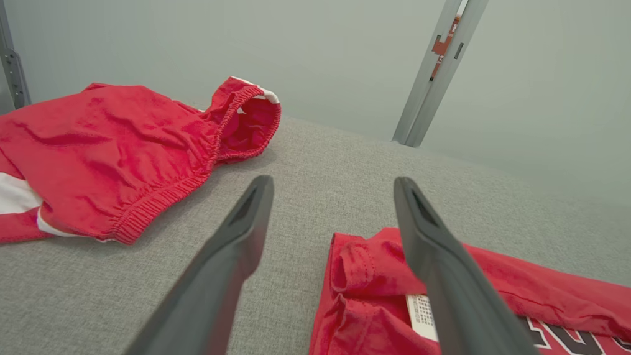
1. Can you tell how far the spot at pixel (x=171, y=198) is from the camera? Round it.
I'd say 23 centimetres.
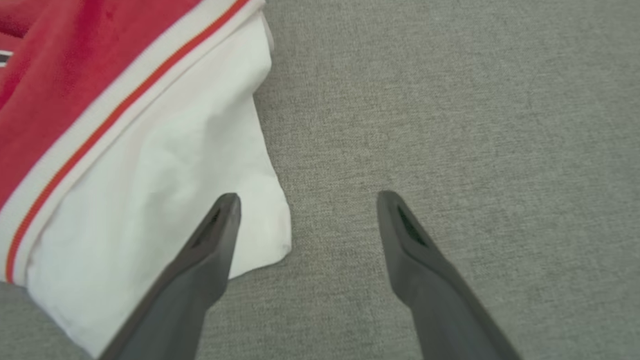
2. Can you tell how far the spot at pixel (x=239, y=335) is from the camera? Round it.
I'd say 13 centimetres.
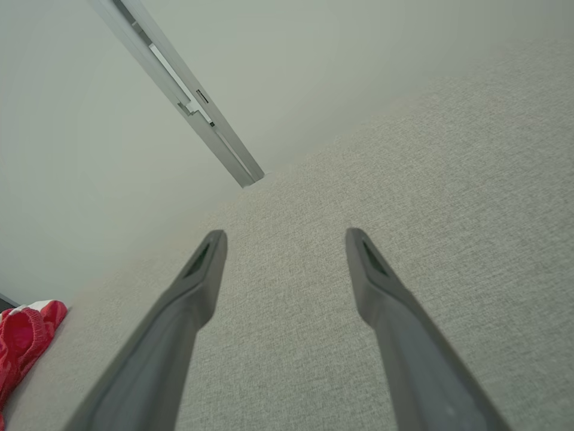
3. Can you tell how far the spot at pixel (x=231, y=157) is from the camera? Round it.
I'd say 76 centimetres.
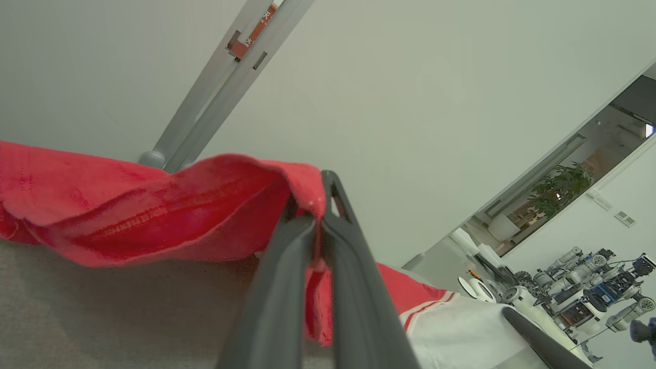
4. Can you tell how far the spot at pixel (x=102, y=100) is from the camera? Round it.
I'd say 42 centimetres.
